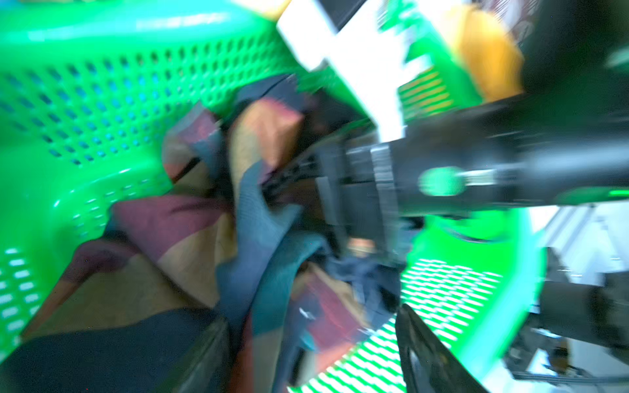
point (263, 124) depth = 5.5 inches
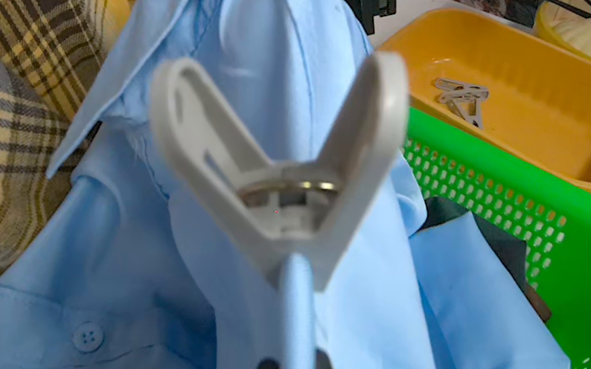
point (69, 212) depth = 8.2 inches
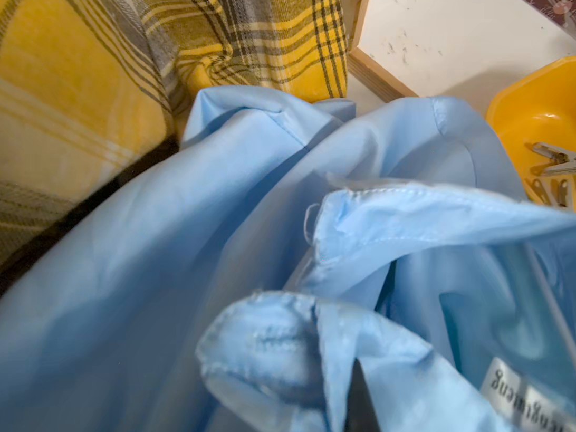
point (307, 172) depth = 6.7 inches
